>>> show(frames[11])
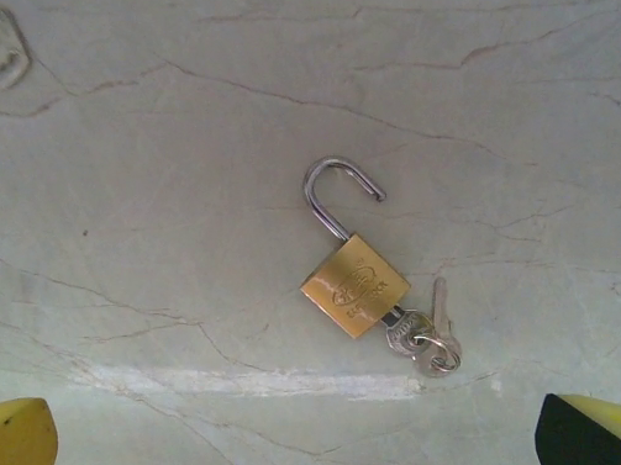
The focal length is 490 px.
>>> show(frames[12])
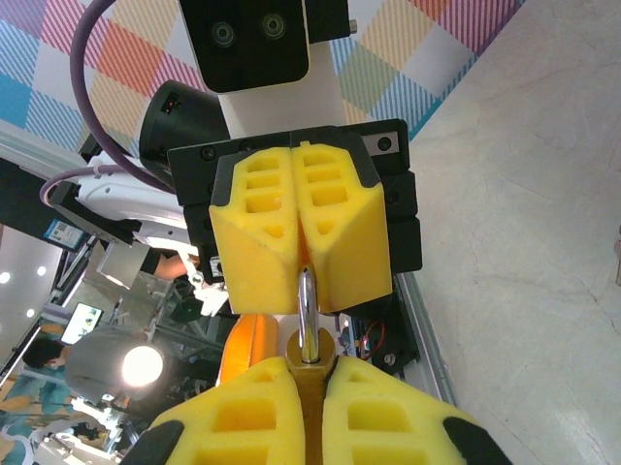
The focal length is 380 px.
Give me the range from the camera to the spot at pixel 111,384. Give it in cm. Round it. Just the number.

218

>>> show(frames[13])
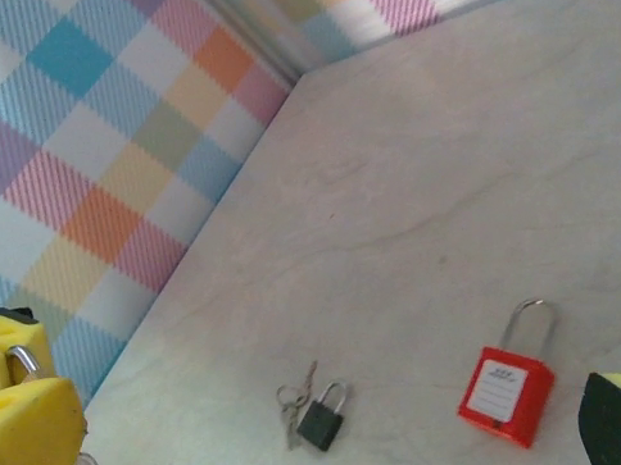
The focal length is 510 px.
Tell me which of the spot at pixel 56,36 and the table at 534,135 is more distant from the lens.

spot at pixel 56,36

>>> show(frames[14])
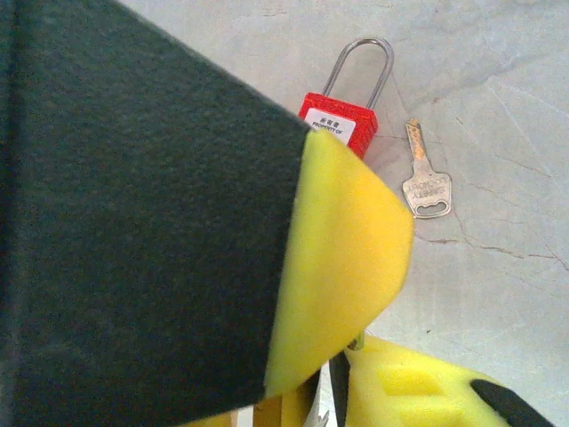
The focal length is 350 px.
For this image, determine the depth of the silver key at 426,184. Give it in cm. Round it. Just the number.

18

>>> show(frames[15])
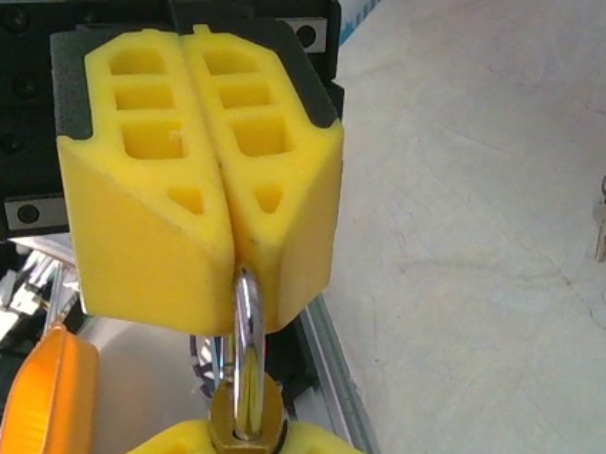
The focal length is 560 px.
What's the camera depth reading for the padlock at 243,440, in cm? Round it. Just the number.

8

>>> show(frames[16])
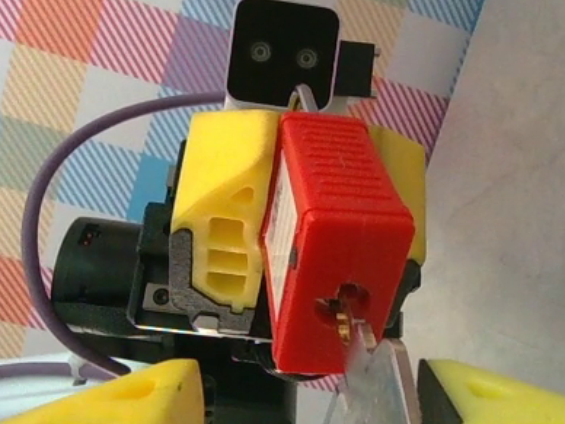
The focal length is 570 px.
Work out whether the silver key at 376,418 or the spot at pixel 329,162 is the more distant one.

spot at pixel 329,162

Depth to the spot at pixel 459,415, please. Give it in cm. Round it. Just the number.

7

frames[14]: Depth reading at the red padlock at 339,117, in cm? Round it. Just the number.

18

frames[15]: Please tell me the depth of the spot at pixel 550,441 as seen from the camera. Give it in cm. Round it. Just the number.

29

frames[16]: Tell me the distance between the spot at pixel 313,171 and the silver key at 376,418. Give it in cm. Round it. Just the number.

4

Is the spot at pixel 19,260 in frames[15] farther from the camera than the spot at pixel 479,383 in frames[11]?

Yes.

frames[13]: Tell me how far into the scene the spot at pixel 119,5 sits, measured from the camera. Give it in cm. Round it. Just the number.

77

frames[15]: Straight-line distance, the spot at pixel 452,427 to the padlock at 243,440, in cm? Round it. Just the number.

28

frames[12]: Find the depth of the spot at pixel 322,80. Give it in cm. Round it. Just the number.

15

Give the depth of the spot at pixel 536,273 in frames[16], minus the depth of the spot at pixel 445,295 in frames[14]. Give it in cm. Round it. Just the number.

26

